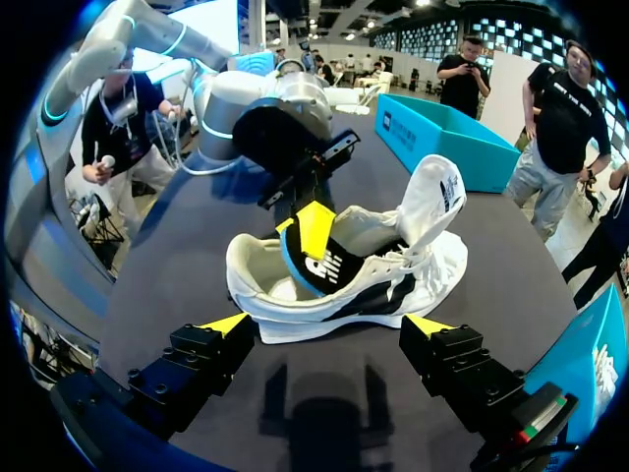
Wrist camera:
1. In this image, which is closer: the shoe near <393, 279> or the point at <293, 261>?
Going with the point at <293, 261>.
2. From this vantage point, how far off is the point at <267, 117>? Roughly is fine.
About 16 centimetres.
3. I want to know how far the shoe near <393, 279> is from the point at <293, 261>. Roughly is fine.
Approximately 9 centimetres.
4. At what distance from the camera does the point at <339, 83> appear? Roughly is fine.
It's 425 centimetres away.
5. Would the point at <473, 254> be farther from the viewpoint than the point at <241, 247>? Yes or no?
Yes.
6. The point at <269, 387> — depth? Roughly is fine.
Approximately 17 centimetres.
